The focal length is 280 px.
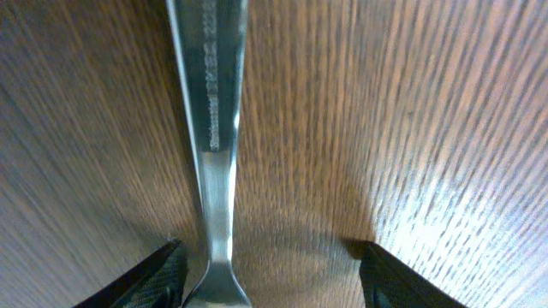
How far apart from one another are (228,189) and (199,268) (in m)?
0.04

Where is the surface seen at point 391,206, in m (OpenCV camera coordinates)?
(0.036, 0.016, 0.083)

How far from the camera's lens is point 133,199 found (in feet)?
0.27

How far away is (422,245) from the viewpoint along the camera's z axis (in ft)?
0.31

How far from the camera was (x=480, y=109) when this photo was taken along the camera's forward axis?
0.06 metres

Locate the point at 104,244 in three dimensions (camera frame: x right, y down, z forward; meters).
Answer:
(-0.057, 0.031, 0.093)

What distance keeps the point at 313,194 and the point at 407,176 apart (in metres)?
0.03

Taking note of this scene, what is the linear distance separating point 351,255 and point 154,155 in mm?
72

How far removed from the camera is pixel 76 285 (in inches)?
4.25

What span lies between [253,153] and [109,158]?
0.04 m

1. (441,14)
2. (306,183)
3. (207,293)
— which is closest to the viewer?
(441,14)

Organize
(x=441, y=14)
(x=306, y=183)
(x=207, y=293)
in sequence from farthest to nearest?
(x=207, y=293), (x=306, y=183), (x=441, y=14)

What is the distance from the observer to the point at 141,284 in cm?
6.5

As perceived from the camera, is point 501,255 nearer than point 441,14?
No

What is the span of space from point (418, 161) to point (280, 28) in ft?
0.16

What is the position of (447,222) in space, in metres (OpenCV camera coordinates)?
(0.055, 0.022, 0.087)

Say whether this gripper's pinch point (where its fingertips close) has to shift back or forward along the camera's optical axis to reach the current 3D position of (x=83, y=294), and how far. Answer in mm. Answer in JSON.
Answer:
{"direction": "forward", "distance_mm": 18}

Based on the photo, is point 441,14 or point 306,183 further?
point 306,183

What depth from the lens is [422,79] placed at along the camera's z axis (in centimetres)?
6.0

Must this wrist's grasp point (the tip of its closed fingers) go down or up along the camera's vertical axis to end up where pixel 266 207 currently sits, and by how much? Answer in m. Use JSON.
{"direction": "up", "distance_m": 0.019}

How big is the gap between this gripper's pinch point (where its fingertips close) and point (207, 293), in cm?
2.8

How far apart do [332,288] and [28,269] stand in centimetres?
11.5

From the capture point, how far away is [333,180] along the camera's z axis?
7.7 cm

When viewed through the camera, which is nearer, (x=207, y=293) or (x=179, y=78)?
(x=179, y=78)

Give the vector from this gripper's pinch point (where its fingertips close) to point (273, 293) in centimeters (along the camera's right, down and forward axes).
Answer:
(0.1, 2.1, 1.6)

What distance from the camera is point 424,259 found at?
9.8 cm

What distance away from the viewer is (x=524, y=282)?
10.6 centimetres
